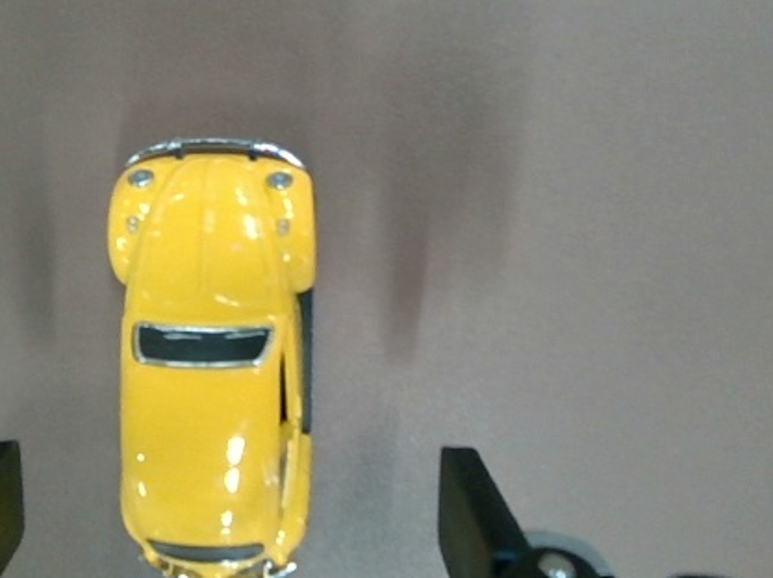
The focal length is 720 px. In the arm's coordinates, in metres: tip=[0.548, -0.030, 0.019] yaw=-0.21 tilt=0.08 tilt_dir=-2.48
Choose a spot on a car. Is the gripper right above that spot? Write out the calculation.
Car: pixel (212, 375)
Going straight down, the gripper lands at: (237, 462)
Error right in the image ≈ -0.003 m
Error up in the image ≈ 0.027 m
Image right, in the arm's axes = (cos(yaw), sin(yaw)) = (cos(-0.21), sin(-0.21)) = (0.978, -0.208)
Image up, in the arm's axes = (-sin(yaw), cos(yaw)) = (0.208, 0.978)
Move = error right × image right + error up × image up = -0.003 × (0.978, -0.208) + 0.027 × (0.208, 0.978) = (0.003, 0.027) m
Target = tip + move = (0.548, -0.030) + (0.003, 0.027) = (0.551, -0.003) m
Length of the move = √(0.003² + 0.027²) = 0.027 m
Lined up (within 0.02 m)? 0.027 ≥ 0.02, so no
